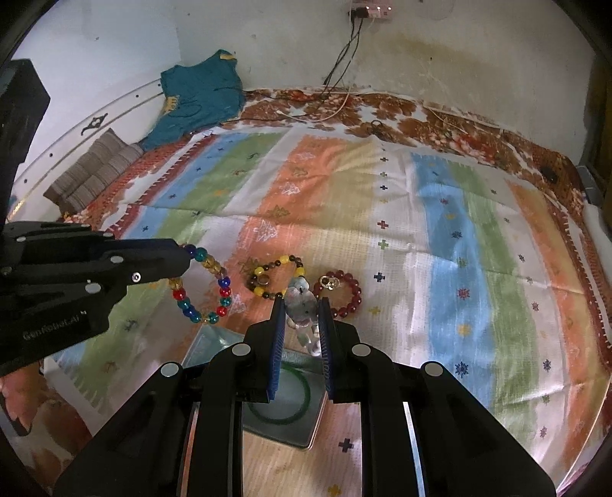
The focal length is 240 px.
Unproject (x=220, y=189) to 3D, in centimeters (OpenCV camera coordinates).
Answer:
(-18.6, -13.2, 47.8)

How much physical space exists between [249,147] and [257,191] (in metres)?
0.221

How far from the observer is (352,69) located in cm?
74.2

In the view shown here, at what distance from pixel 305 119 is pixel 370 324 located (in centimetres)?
70.6

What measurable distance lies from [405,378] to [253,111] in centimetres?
96.6

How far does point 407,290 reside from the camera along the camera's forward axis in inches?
12.02

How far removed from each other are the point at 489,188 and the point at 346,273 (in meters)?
0.511

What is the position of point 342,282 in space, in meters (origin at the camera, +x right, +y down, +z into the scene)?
(0.052, 0.045, 0.328)

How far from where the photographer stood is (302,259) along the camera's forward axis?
360 mm

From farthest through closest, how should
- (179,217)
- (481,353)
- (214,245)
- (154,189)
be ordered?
(154,189) > (179,217) > (214,245) > (481,353)

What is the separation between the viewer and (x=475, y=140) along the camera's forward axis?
614 millimetres

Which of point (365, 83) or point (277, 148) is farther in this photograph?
point (365, 83)

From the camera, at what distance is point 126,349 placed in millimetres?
243

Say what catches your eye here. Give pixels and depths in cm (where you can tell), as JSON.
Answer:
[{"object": "tray", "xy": [306, 436]}, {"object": "striped cloth", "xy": [451, 237], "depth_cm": 36.3}, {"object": "green bangle", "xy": [304, 382]}]

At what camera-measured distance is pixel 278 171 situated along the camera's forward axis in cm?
51.3

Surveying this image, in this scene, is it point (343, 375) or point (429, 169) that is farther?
point (429, 169)

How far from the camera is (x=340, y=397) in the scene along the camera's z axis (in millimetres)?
66

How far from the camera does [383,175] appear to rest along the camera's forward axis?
19.51 inches
